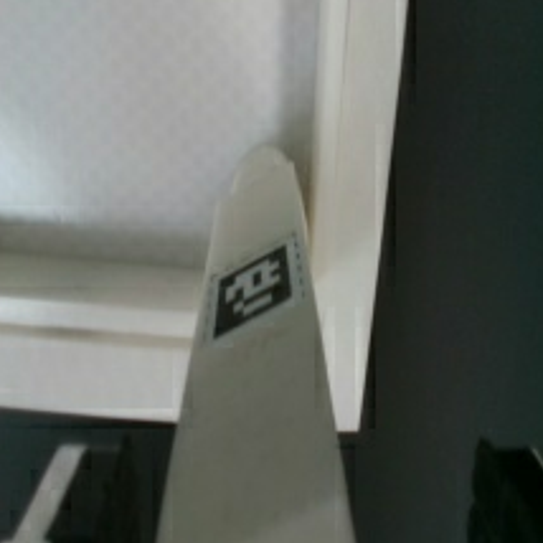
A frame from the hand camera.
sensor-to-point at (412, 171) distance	18.3 cm.
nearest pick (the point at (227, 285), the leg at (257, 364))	The leg at (257, 364).
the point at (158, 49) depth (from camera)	16.7 cm.
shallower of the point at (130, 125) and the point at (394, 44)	The point at (394, 44).
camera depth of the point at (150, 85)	17.1 cm.
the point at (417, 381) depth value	20.9 cm.
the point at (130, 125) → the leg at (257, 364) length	11.6 cm.
